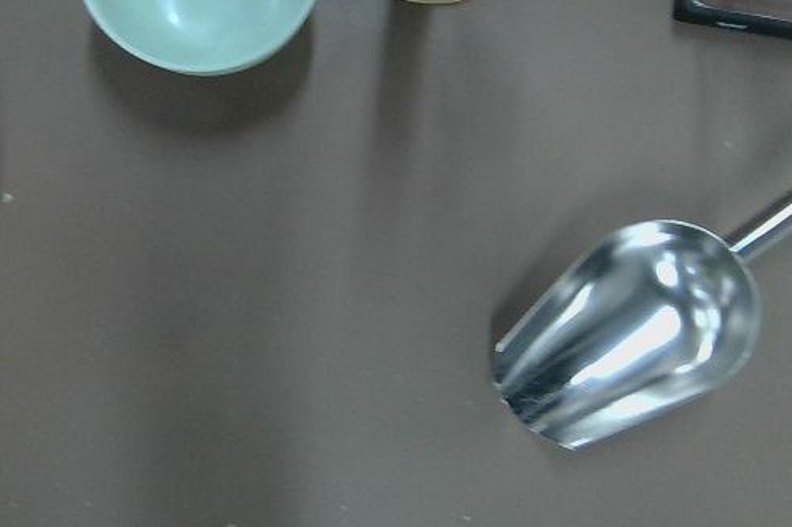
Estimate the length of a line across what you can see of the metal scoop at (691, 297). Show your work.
Physical span ≈ 9.0 cm
Edges: (656, 221), (728, 377)
Span in pixels = √((728 − 656)² + (377 − 221)²) = 172 px
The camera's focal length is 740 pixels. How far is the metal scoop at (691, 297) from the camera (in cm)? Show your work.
Distance from the camera = focal length × physical span ÷ span in pixels = 740 × 9.0 ÷ 172 = 38.7 cm
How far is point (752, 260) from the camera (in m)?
0.438
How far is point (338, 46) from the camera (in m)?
0.450
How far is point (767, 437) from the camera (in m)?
0.427
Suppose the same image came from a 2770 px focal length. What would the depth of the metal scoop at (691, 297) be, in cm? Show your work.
Distance from the camera = focal length × physical span ÷ span in pixels = 2770 × 9.0 ÷ 172 = 144.9 cm
